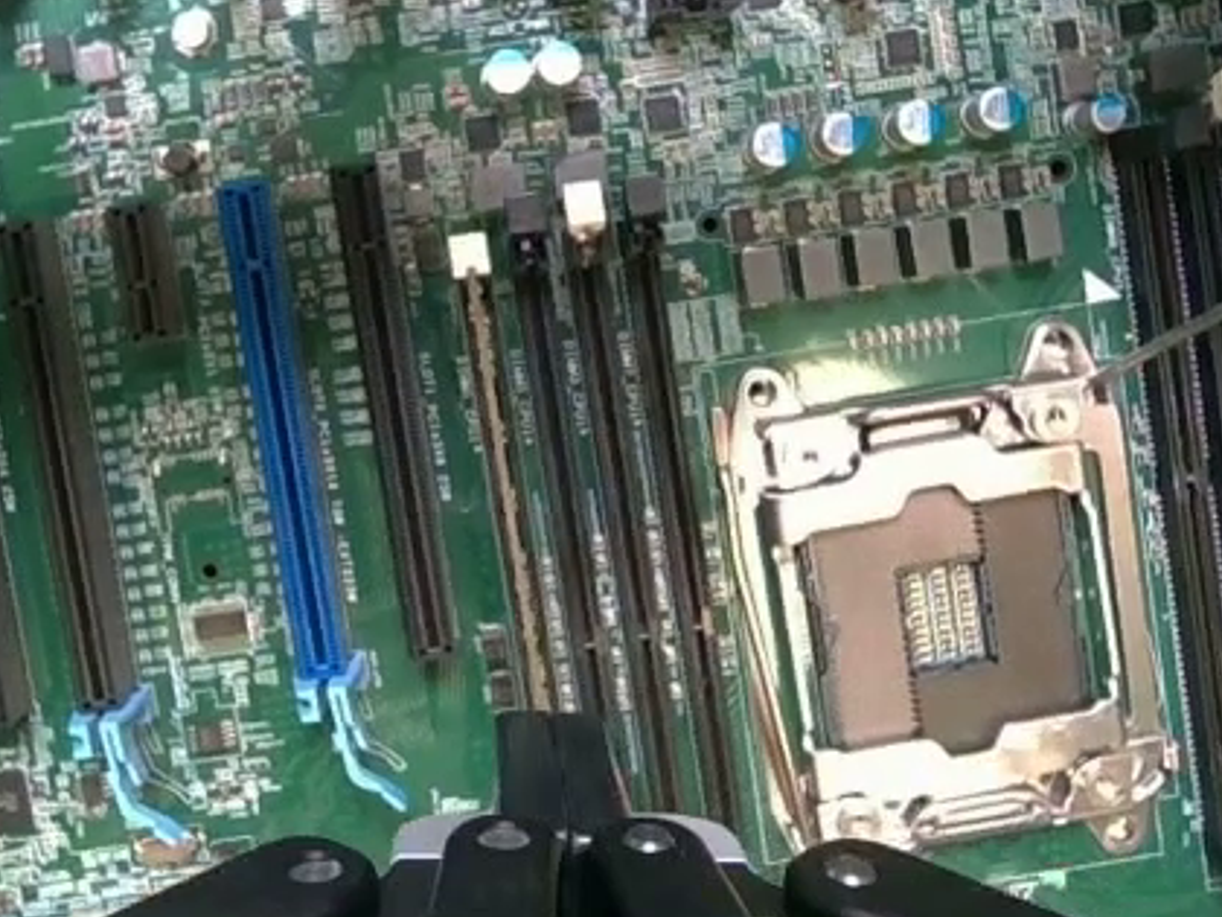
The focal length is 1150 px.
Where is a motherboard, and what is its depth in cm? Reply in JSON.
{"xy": [219, 382], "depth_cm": 21.7}
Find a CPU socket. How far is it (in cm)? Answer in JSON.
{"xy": [938, 551], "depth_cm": 21.6}
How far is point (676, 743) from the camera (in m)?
0.218
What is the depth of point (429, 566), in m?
0.209
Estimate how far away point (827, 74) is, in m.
0.215
